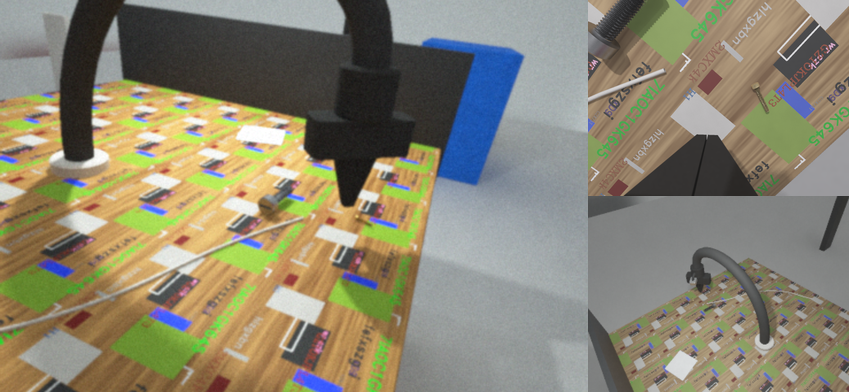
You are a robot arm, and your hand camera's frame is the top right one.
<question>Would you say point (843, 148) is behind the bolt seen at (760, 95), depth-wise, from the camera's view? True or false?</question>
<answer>True</answer>
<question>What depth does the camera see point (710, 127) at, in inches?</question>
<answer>6.8 inches</answer>
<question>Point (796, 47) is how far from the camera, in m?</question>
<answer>0.156 metres</answer>
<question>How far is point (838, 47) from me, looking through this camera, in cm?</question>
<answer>15.6 centimetres</answer>
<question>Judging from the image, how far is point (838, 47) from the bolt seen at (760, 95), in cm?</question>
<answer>8.5 centimetres</answer>
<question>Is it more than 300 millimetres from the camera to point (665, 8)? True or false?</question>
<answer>False</answer>
